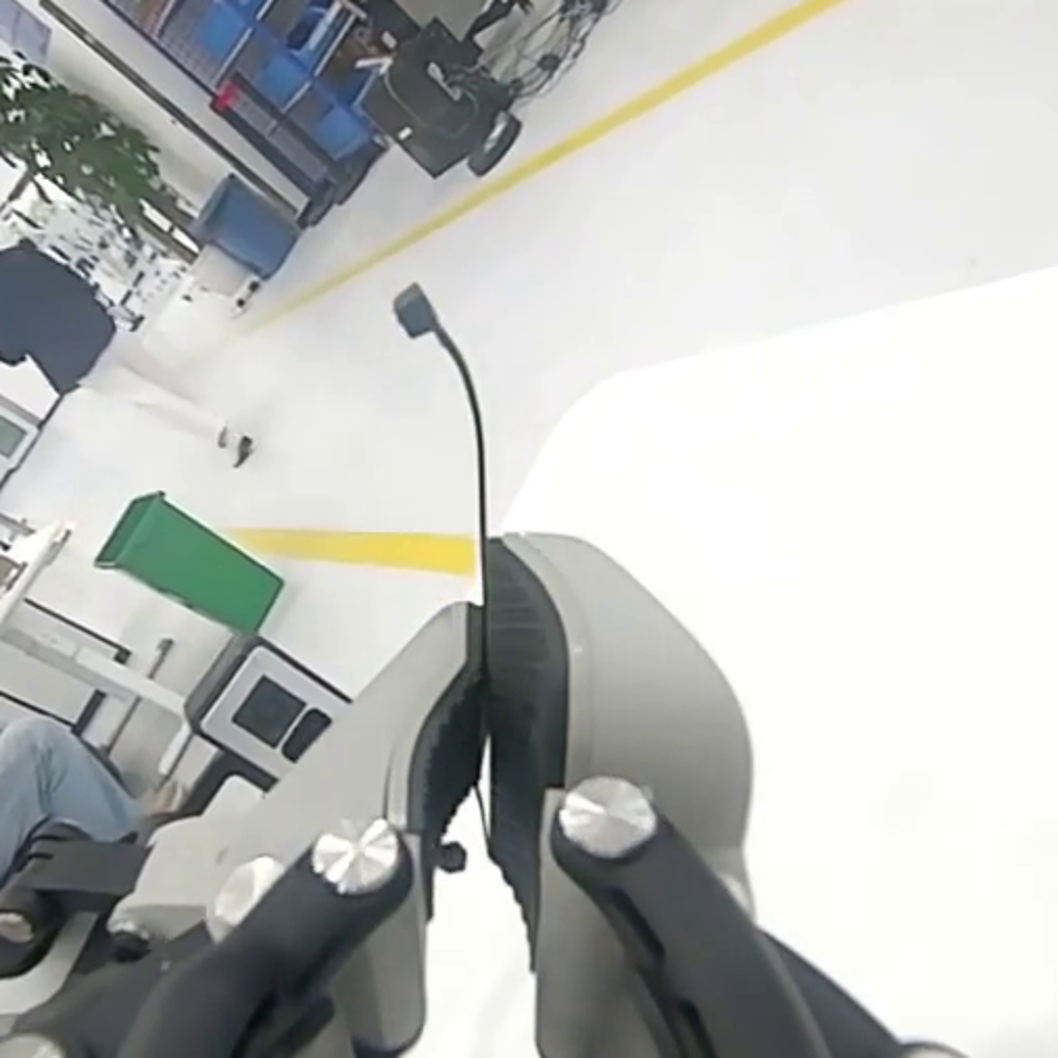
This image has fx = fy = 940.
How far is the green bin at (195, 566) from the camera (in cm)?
259.7
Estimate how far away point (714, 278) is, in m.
1.914
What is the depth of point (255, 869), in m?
0.085
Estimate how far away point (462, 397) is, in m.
2.609
